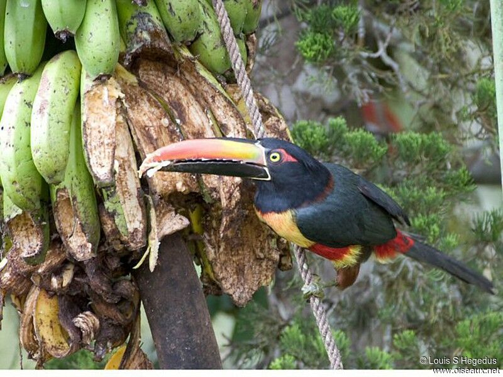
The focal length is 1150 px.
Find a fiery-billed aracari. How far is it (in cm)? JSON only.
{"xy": [310, 203], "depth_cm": 132.5}
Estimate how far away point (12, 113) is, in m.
1.11
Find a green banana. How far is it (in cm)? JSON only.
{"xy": [77, 201], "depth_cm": 109.6}
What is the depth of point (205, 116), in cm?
114.6
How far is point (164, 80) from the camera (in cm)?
115.3
